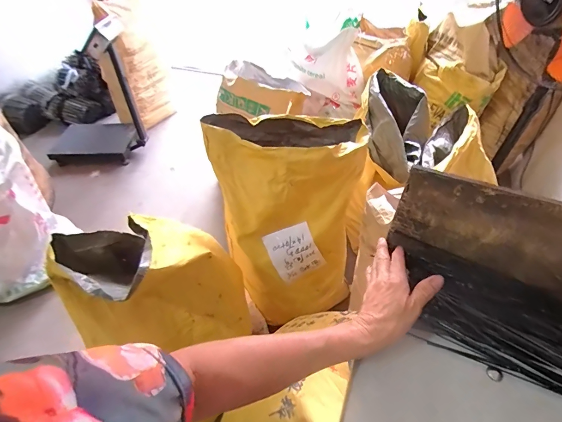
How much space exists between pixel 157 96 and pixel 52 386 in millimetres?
2172

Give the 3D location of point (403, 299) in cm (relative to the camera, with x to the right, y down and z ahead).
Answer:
(13.5, 9.6, 35.8)

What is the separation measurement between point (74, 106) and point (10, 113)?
0.381m

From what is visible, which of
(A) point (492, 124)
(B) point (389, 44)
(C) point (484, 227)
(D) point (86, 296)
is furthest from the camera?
(A) point (492, 124)

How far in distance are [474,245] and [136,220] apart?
0.682 metres

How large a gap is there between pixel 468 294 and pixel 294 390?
366 millimetres

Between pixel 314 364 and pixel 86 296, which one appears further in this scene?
pixel 86 296

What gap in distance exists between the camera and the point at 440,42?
1446 mm

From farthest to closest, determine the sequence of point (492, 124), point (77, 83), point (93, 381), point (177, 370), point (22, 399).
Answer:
point (77, 83) > point (492, 124) > point (177, 370) > point (93, 381) > point (22, 399)

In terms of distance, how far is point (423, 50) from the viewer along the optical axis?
149.2cm

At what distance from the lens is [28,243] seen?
1198 mm

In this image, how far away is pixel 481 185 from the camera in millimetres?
361

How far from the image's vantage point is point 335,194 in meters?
0.815

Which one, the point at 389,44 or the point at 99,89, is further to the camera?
the point at 99,89

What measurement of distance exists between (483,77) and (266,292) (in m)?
1.205

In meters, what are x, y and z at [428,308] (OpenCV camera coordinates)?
(0.183, 0.120, 0.401)

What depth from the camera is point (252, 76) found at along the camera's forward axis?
1489 millimetres

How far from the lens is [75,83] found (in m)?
2.021

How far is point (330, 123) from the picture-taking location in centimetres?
87.2

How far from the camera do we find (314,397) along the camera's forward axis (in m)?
0.567

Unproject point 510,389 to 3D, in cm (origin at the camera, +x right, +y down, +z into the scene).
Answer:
(25.2, 19.5, 35.7)

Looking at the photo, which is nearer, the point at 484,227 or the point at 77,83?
the point at 484,227

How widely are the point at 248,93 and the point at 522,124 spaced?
3.320 ft
